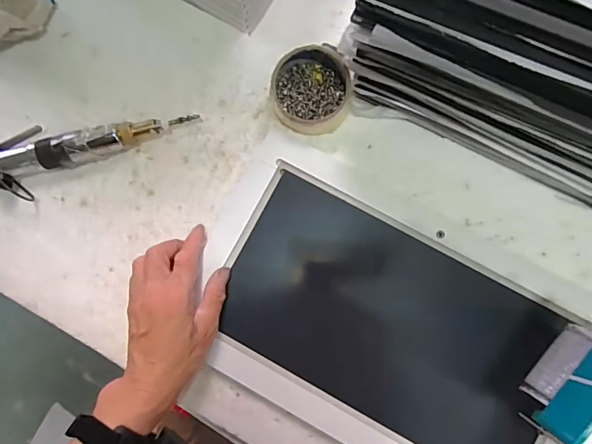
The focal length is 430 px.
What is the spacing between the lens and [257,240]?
0.46m

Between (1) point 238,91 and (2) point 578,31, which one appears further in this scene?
(1) point 238,91

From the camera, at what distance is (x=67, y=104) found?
1.616ft

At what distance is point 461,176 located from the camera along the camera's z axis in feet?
1.54

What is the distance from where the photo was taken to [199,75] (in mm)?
501

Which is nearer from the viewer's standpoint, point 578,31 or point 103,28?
point 578,31

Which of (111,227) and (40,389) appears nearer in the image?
(111,227)

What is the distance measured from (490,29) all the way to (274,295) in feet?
1.00

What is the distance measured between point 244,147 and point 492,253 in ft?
0.96

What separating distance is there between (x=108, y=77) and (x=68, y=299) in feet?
0.85

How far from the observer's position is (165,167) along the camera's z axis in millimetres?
486

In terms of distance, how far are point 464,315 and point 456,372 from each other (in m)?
0.06

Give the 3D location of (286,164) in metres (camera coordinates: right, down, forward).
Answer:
(-0.010, -0.062, 0.467)

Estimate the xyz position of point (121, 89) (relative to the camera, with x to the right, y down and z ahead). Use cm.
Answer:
(-20.4, -15.4, 50.3)

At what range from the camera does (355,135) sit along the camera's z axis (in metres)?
0.48

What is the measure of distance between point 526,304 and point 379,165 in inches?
8.26

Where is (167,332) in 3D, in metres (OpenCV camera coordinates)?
(-0.120, 0.104, 0.393)

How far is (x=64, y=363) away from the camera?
1.29m

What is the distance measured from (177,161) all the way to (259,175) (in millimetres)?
97

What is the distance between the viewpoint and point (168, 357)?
0.39 m

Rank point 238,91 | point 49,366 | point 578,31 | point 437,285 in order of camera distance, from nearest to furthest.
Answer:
1. point 578,31
2. point 437,285
3. point 238,91
4. point 49,366

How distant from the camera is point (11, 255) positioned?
0.47 metres

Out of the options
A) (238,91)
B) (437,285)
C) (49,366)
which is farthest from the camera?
(49,366)
